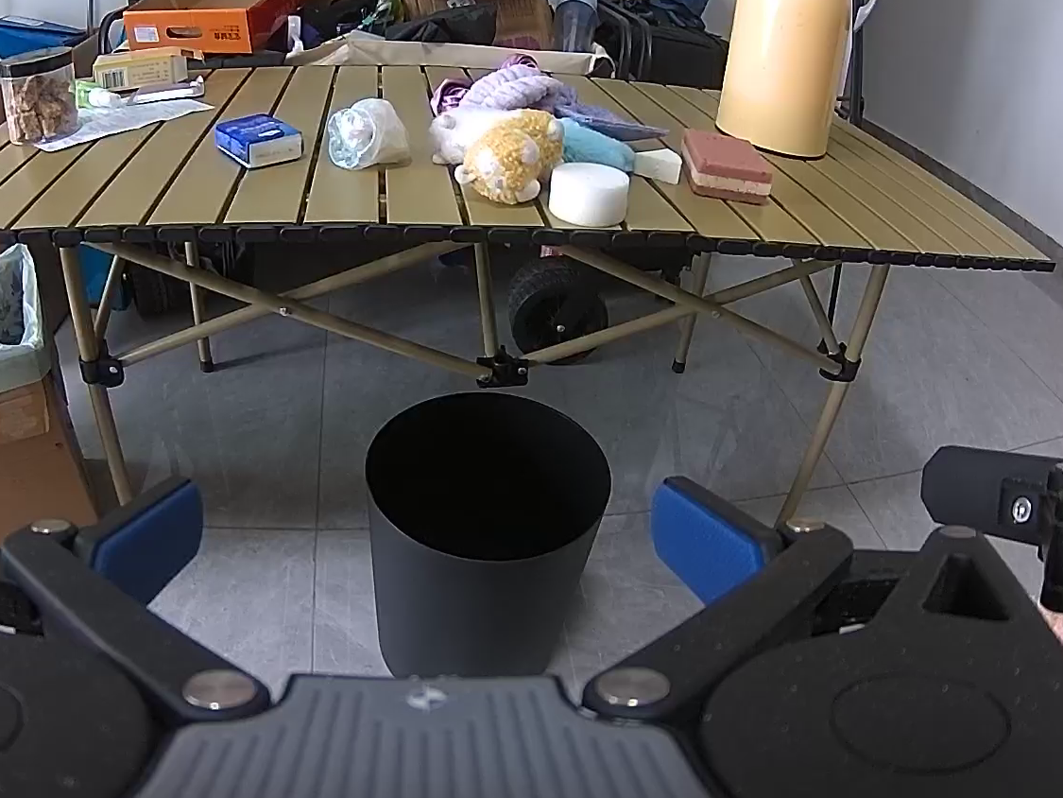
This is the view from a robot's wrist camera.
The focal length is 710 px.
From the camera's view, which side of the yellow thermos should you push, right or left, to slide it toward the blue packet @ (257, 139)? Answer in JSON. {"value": "right"}
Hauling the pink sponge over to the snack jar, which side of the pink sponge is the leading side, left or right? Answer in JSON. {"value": "left"}
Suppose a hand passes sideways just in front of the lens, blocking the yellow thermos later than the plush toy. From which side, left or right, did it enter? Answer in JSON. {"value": "left"}
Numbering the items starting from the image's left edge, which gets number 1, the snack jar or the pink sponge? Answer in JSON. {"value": "the snack jar"}
